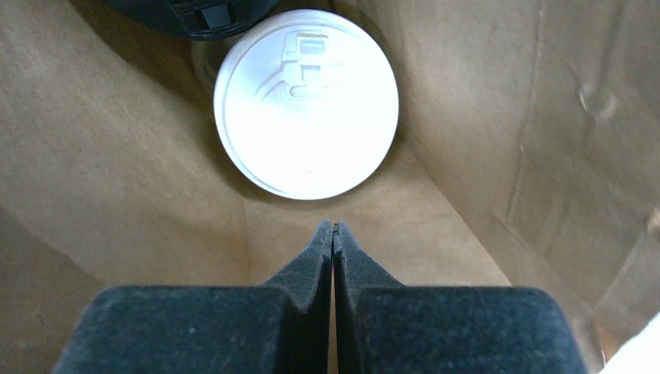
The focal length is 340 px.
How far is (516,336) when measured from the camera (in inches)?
1.22

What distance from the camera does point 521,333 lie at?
1.22 inches

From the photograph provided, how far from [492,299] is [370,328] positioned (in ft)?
0.041

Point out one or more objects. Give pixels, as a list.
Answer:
- white-lidded takeout coffee cup (306, 101)

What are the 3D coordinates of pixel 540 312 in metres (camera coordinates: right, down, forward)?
(0.020, 0.012, 0.033)

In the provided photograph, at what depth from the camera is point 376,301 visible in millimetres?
33

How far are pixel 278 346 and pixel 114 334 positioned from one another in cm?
1.5

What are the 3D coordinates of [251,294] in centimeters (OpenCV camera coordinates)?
(-0.8, 1.0, 3.4)

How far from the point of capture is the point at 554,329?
0.032m

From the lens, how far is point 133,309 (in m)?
0.032

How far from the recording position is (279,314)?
0.109 ft

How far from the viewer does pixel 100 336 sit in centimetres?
3.1

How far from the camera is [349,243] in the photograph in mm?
113
